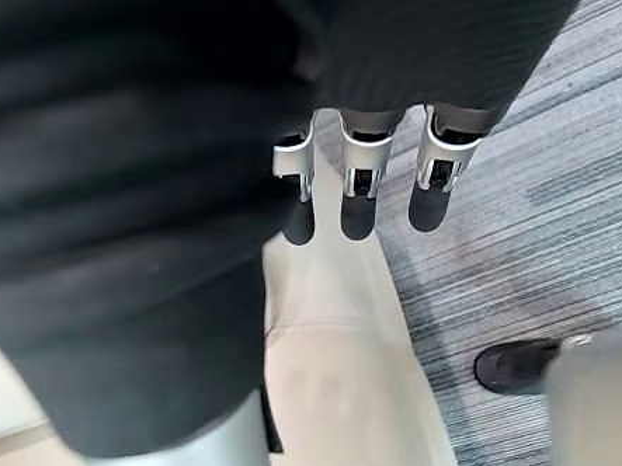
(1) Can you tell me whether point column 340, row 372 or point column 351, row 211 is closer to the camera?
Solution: Point column 351, row 211
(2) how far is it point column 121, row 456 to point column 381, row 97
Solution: Roughly 7.7 centimetres
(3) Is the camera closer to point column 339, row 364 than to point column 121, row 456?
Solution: No
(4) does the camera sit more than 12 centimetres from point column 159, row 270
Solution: No
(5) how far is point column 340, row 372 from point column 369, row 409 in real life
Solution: Roughly 4.4 centimetres
